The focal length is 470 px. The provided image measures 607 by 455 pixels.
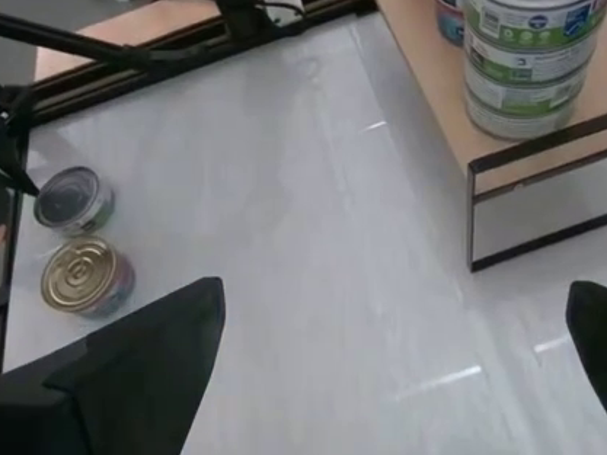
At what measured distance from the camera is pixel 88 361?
6.9cm

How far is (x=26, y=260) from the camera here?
2.032 ft

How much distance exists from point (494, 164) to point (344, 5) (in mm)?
449

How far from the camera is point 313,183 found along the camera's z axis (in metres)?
0.555

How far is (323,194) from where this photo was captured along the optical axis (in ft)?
1.789

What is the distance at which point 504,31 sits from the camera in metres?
0.257

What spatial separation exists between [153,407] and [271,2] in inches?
27.46

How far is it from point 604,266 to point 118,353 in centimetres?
47.2

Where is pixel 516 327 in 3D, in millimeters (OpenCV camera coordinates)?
(199, 94, 423)

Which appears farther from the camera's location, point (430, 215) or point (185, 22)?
point (185, 22)

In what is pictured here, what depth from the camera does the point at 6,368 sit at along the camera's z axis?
1.832 ft

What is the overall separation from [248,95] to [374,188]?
0.237m

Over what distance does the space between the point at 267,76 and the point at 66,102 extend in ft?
0.997

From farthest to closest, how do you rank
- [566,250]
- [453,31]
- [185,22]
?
[185,22] > [566,250] > [453,31]

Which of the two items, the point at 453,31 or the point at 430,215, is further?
the point at 430,215

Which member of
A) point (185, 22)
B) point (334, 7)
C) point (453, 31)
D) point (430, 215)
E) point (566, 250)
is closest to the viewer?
point (453, 31)

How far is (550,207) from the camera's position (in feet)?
1.511

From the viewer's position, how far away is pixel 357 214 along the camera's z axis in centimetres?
52.2

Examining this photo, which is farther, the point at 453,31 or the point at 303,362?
the point at 303,362

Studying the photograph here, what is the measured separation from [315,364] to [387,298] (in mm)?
96

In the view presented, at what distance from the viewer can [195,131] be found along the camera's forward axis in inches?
25.35

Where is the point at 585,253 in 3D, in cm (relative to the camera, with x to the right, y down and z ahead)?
(27.6, 2.6, 43.2)

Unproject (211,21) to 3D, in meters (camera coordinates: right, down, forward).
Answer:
(-0.134, -0.307, 0.708)
